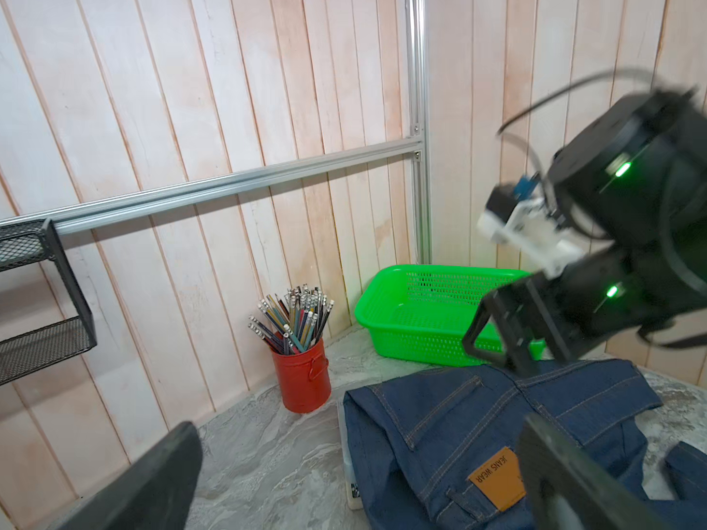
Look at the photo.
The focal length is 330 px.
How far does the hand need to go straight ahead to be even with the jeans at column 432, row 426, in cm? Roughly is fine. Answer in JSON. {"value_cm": 21}
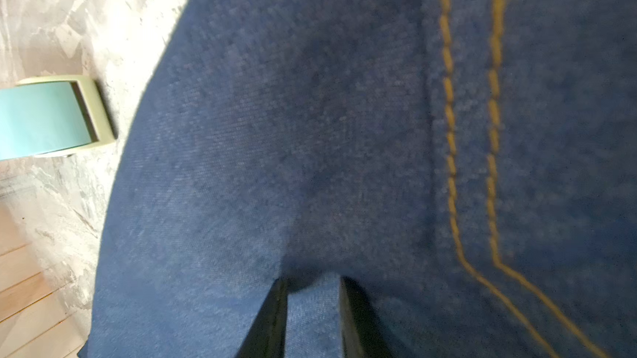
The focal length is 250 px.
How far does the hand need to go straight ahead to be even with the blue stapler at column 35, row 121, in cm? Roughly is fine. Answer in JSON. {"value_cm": 6}
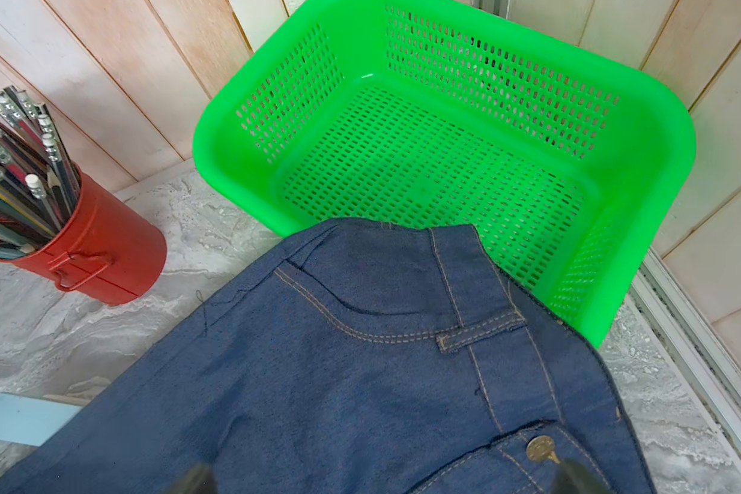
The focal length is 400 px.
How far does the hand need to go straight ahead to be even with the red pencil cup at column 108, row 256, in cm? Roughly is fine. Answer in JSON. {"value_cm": 27}
